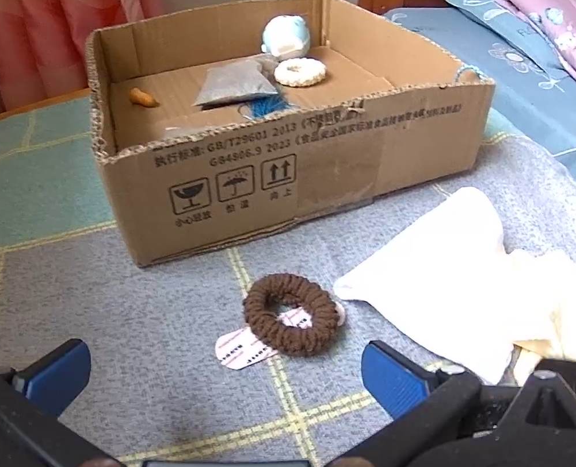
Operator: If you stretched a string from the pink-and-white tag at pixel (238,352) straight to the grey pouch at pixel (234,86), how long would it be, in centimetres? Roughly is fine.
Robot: 22
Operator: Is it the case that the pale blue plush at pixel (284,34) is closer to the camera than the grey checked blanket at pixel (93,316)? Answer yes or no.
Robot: no
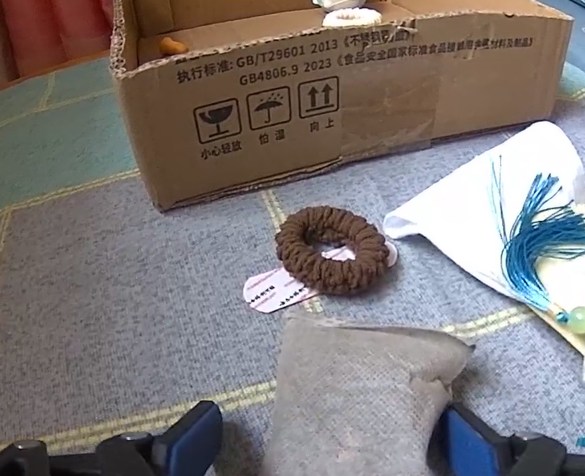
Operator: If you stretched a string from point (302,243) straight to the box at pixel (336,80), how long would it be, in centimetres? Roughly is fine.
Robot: 8
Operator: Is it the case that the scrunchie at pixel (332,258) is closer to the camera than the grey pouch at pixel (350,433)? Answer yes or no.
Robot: no
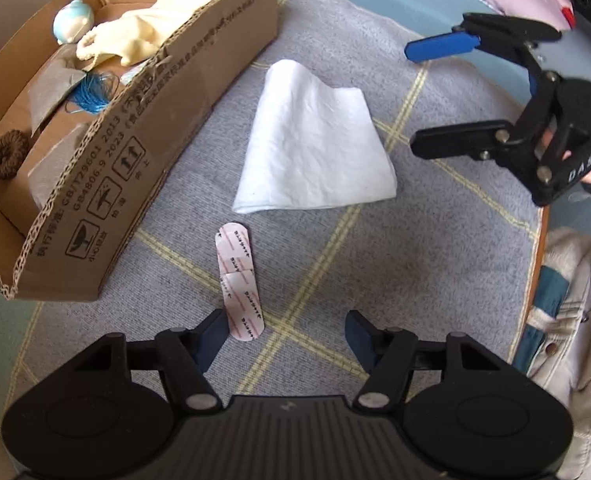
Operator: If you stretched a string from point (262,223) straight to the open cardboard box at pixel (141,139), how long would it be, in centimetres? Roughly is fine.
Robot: 9
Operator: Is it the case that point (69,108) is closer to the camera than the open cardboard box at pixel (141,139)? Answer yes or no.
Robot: no
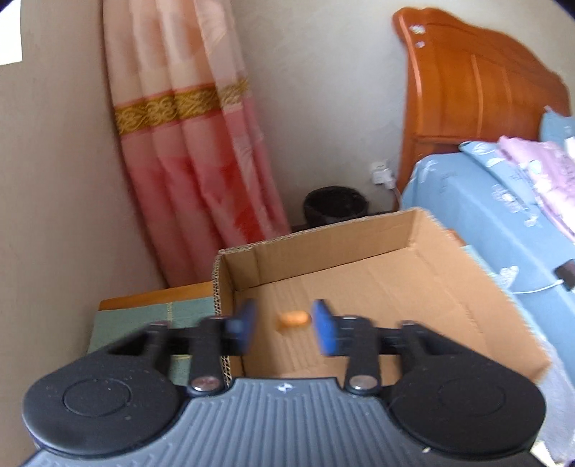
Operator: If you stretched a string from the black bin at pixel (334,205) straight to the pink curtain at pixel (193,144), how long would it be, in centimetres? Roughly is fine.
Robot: 73
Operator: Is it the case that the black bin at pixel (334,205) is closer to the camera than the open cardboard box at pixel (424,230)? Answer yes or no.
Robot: no
